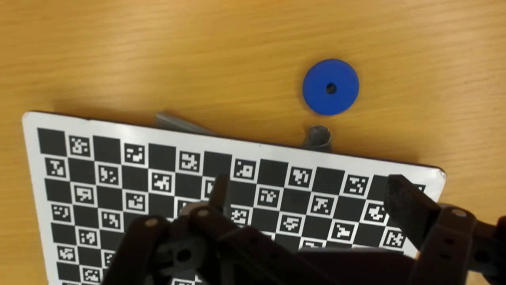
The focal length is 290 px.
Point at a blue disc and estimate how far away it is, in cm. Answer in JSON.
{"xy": [316, 82], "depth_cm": 19.9}
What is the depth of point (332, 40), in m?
0.200
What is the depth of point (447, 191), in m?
0.226
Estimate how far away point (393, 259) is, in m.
0.092
